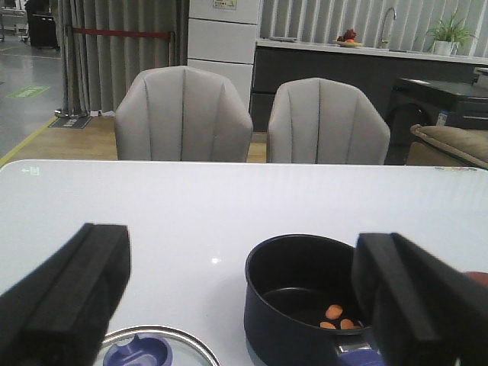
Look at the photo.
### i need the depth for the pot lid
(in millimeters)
Approx. 364 mm.

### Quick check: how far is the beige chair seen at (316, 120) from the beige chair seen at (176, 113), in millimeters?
Approx. 555 mm.

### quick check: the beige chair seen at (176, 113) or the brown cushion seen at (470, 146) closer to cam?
The beige chair.

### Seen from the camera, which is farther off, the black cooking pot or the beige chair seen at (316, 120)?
The beige chair.

